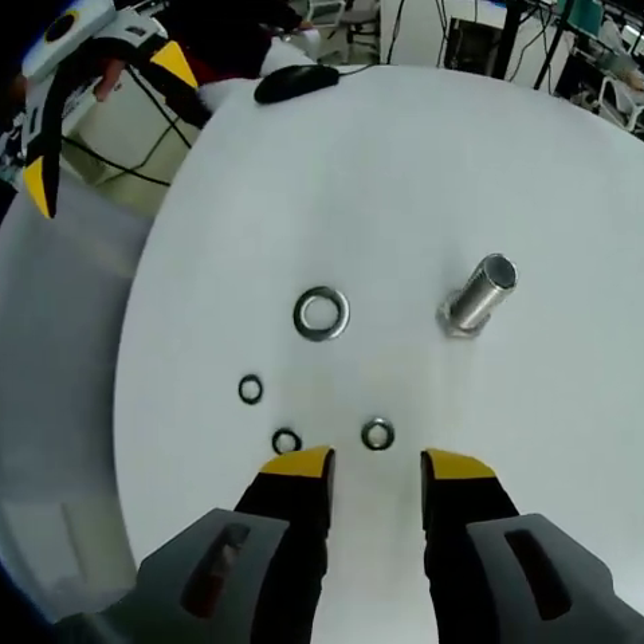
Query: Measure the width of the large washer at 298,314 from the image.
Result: The large washer at 298,314: about 0.036 meters.
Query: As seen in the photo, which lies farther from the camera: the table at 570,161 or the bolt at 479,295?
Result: Probably the table.
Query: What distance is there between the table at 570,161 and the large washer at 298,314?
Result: About 0.335 meters.
